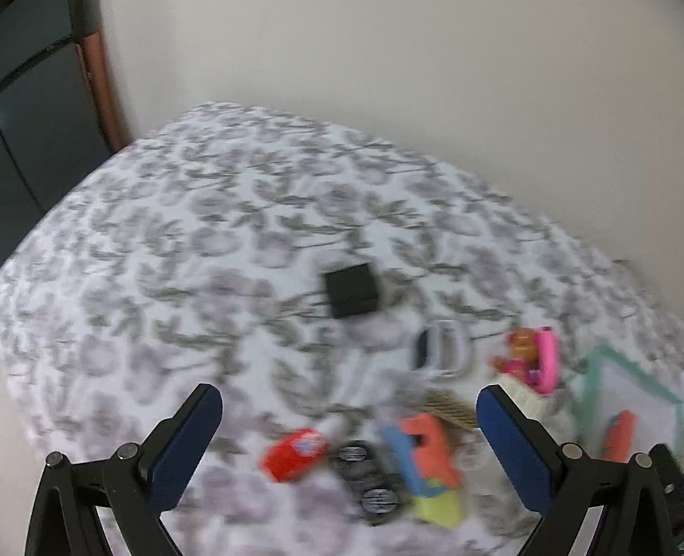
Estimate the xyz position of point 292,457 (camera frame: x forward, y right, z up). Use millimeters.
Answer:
(192, -37, -131)

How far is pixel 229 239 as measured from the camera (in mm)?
338

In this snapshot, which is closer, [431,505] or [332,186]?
[431,505]

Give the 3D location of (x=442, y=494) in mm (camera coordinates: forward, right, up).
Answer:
(180, 78, -166)

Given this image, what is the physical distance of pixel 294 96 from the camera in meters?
0.547

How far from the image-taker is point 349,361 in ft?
0.851

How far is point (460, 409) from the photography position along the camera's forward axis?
221 millimetres

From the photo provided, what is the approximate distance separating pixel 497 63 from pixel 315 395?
0.498 meters

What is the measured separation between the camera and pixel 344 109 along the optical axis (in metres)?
0.518

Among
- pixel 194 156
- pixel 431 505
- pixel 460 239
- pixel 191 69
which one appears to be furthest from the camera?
pixel 191 69

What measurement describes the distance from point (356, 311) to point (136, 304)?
0.790 feet

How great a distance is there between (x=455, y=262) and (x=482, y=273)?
36 mm

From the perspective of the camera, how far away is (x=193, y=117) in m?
0.559

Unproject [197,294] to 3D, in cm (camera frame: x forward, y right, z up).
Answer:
(29.1, -15.1, -1.5)

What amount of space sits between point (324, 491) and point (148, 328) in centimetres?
23.1

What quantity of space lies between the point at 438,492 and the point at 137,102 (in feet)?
4.537

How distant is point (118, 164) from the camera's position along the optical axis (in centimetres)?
45.5

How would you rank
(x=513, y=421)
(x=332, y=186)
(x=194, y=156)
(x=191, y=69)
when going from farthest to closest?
(x=191, y=69)
(x=194, y=156)
(x=332, y=186)
(x=513, y=421)

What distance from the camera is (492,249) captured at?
1.149ft

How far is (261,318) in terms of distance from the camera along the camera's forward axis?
27.9 centimetres

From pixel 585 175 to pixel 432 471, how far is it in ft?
1.569

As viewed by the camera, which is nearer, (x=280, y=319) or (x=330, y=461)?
(x=330, y=461)

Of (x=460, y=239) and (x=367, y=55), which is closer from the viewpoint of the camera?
(x=460, y=239)
